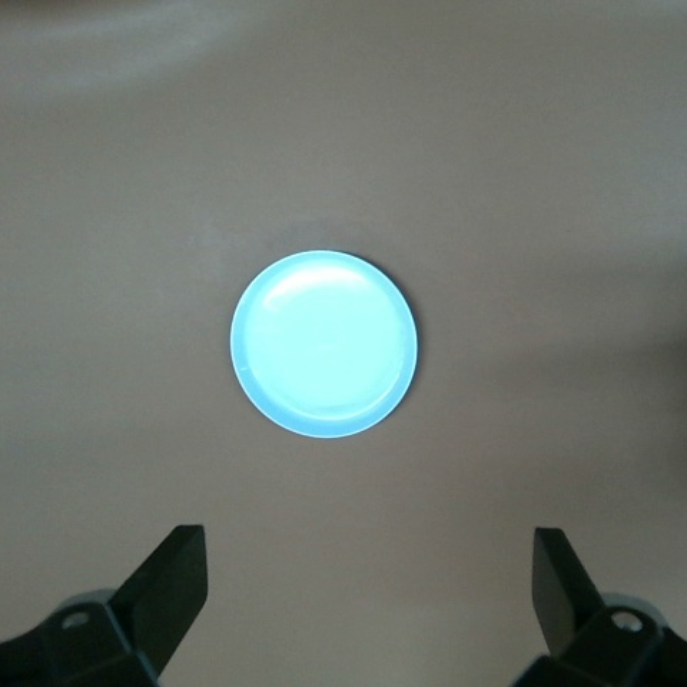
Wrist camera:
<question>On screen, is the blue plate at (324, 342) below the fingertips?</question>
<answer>No.</answer>
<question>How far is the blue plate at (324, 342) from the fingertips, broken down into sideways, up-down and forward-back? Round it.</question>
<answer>7 centimeters left / 3 centimeters up / 40 centimeters forward.</answer>
